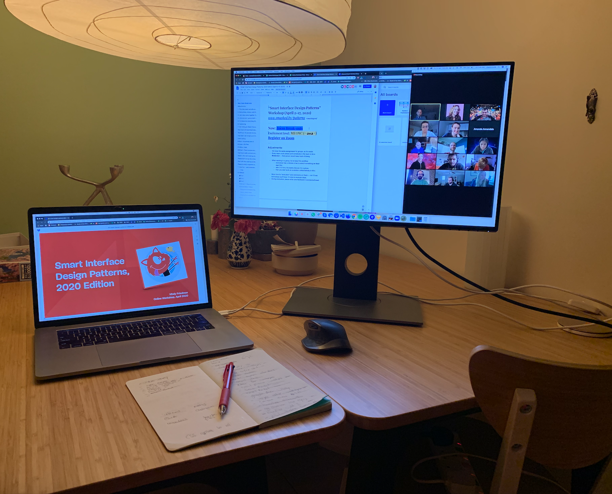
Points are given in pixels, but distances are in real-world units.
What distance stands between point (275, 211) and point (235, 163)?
153mm

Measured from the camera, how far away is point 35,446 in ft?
1.75

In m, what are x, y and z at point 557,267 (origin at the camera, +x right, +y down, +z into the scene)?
(0.66, 0.05, 1.17)

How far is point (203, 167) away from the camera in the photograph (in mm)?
2092

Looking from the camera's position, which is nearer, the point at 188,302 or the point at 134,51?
the point at 188,302

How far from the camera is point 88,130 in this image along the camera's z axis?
1803mm

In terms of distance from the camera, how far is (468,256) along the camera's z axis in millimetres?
1242

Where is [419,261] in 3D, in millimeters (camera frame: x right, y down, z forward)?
(410, 54, 1618)

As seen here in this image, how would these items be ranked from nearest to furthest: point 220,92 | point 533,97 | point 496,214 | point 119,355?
point 119,355, point 496,214, point 533,97, point 220,92

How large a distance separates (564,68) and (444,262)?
0.67m

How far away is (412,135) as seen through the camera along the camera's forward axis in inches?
39.1

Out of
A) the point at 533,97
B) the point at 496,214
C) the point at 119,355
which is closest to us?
the point at 119,355

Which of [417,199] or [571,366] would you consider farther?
[417,199]

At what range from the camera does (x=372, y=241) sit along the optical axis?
111cm

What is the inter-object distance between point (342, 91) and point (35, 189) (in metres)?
1.35

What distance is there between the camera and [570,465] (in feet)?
2.02

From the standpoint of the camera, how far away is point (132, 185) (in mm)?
1938

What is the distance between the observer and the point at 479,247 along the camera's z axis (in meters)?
1.21

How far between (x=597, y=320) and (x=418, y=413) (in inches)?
22.2

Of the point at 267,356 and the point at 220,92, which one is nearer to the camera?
the point at 267,356

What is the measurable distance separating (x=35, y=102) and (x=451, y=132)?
155cm

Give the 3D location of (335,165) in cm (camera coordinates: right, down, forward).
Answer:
(7, -19, 105)

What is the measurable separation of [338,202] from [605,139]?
64cm
